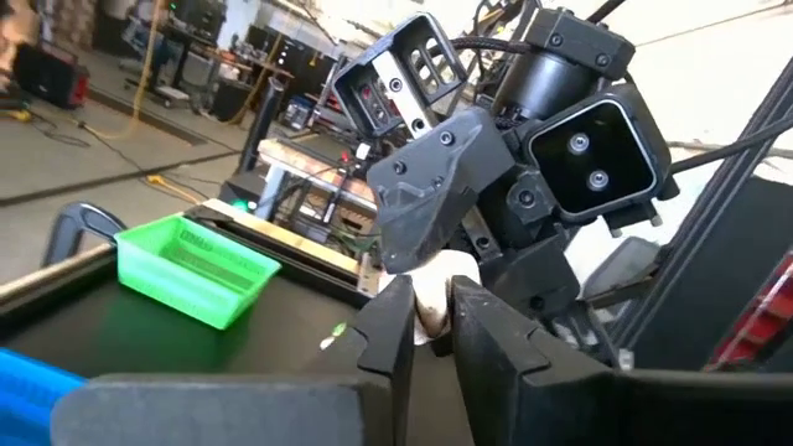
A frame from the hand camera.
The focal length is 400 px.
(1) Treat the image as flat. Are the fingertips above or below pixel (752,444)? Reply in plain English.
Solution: In the image, the fingertips are above pixel (752,444).
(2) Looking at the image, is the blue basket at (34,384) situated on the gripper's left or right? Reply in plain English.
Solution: Aligning the TCP with the blue basket at (34,384) requires a shift to the left.
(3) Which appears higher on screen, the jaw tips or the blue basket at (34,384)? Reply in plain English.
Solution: In the 2D image, the jaw tips appear higher than the blue basket at (34,384).
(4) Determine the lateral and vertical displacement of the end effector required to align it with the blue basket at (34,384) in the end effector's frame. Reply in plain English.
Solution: Aligning the claw with the blue basket at (34,384) in the gripper's frame takes 0.243 meters left and 0.126 meters down.
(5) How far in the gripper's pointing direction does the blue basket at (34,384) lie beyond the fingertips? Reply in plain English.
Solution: The forward offset of the blue basket at (34,384) from the gripper's fingertips along the approach axis is 0.106 meters.
